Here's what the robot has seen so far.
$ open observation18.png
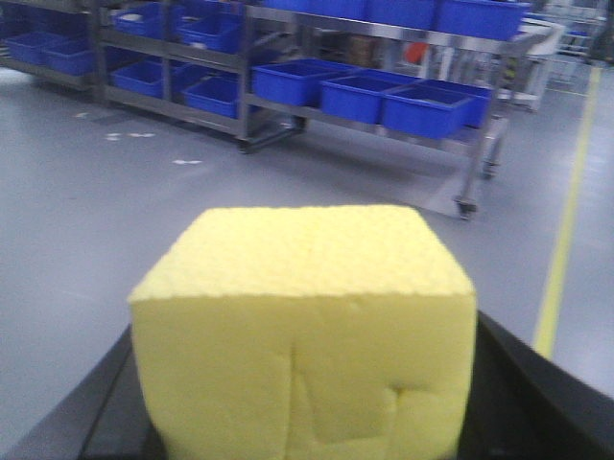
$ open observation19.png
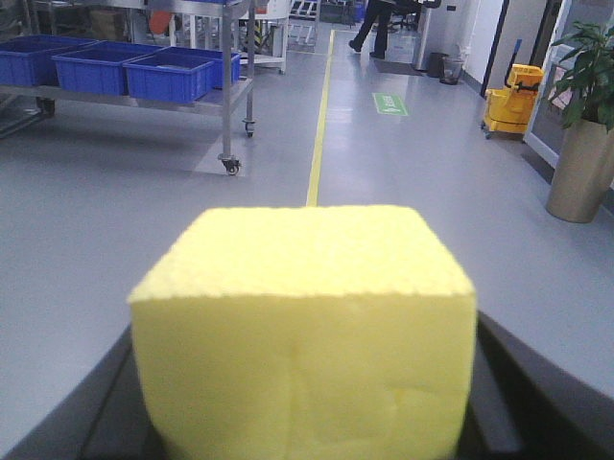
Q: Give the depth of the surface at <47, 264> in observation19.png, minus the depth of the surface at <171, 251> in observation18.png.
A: 66.7 inches
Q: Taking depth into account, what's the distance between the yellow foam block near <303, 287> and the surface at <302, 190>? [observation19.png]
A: 97.5 inches
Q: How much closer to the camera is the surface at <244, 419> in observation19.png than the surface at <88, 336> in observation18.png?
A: 54.6 inches
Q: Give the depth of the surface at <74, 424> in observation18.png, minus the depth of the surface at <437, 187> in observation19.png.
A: -103.7 inches
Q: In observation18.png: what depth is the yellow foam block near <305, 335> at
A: 3.0 inches
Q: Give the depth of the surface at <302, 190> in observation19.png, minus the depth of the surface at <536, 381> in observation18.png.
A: 97.0 inches
